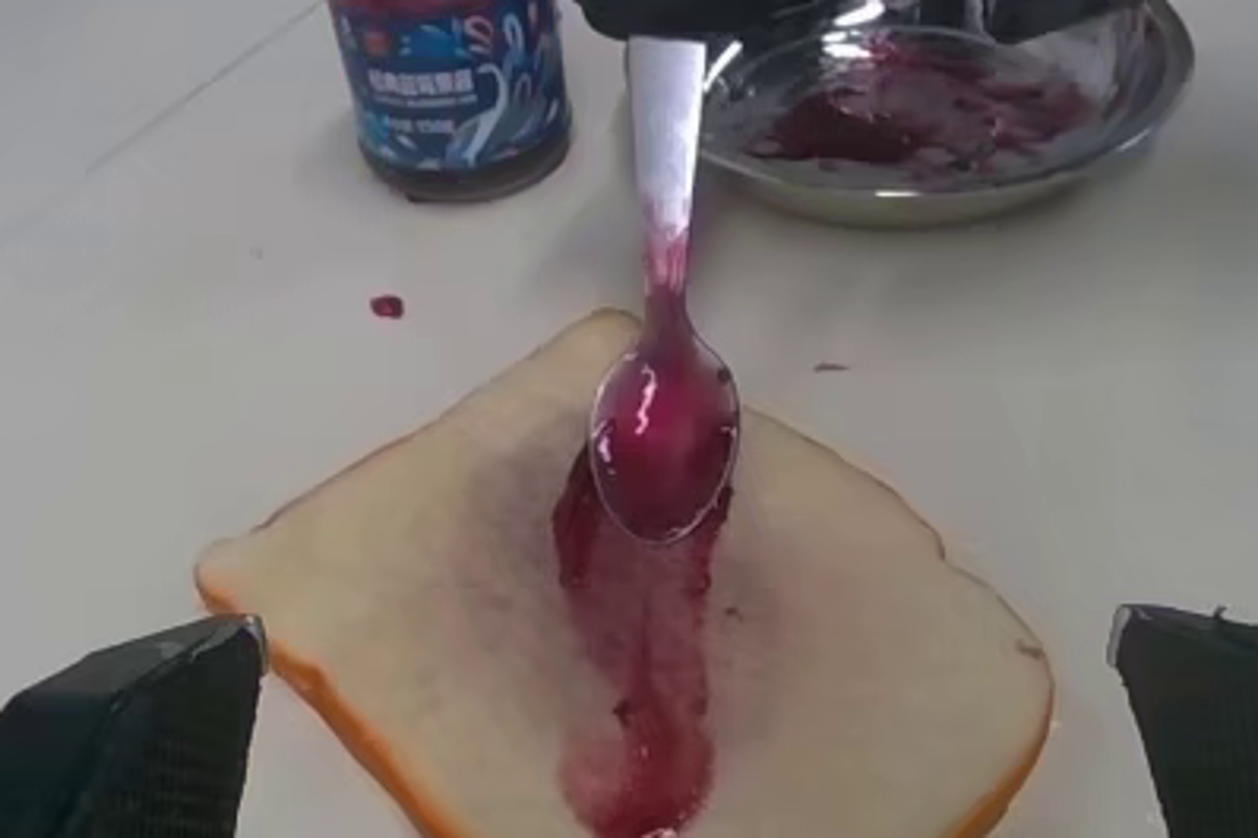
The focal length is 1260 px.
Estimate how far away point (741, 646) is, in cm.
20.9
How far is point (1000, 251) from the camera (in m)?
0.29
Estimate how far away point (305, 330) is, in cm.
29.7
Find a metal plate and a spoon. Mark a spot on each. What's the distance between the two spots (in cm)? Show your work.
Metal plate: pixel (1129, 61), depth ≈ 30.8 cm
Spoon: pixel (665, 409), depth ≈ 21.9 cm
Offset in the image plane ≈ 15.5 cm
Depth offset = 30.8 − 21.9 = 8.9 cm
Total distance = √(offset in the image plane² + depth offset²) = √(15.5² + 8.9²) = 17.9 cm
